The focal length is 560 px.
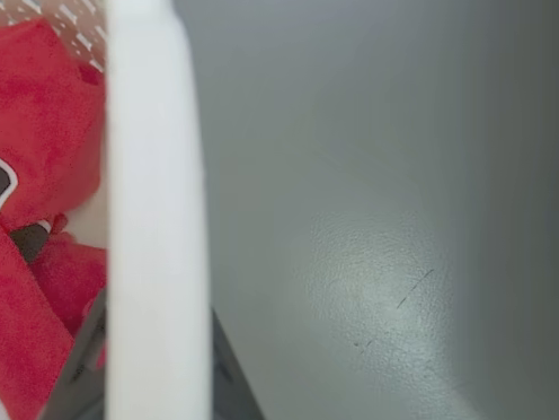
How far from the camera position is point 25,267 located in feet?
0.550

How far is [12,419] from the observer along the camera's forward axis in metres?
0.145

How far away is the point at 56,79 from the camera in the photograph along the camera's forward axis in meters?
0.170

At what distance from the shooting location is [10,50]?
0.160m

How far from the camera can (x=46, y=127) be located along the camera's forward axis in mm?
179

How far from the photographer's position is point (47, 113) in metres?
0.177
